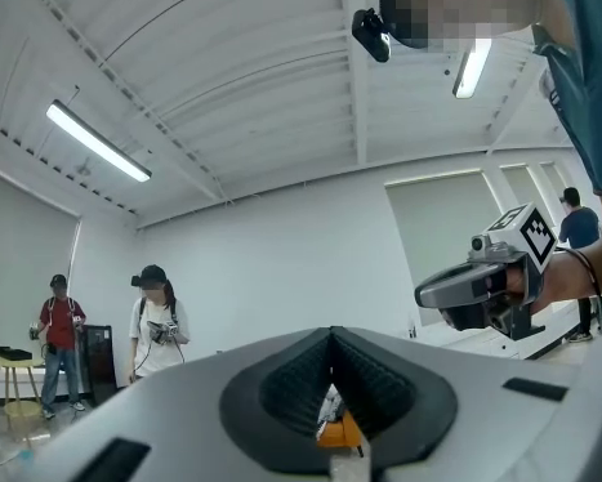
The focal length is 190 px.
[INFO] which farther the surface at <377, 163> or the surface at <431, 315>: the surface at <377, 163>
[INFO] the surface at <337, 227> camera range: 2.1 metres
[INFO] sensor-to-surface at <447, 226> distance: 1.9 metres
